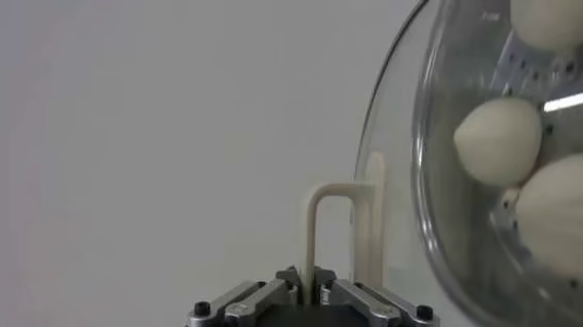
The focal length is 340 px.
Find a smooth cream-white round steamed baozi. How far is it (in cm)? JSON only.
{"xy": [498, 135], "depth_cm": 24.9}
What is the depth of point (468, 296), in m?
0.241
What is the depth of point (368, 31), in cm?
54.9
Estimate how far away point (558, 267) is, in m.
0.185
